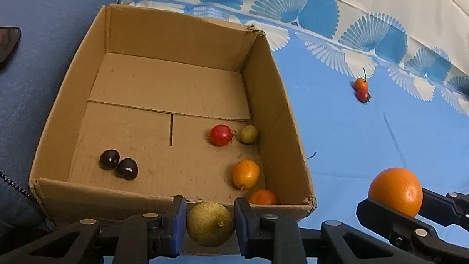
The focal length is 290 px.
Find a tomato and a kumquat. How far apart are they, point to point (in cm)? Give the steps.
Tomato: at (221, 135), depth ≈ 40.7 cm
Kumquat: at (246, 174), depth ≈ 35.9 cm
Offset in the image plane ≈ 5.8 cm
Depth offset = 40.7 - 35.9 = 4.8 cm
Distance = √(offset in the image plane² + depth offset²) = √(5.8² + 4.8²) = 7.5 cm
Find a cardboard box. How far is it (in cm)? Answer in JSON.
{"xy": [158, 108], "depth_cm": 43.7}
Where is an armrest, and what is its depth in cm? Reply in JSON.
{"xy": [8, 77], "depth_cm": 25.9}
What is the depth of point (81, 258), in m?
0.07
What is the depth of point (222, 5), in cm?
70.4
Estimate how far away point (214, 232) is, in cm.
12.7
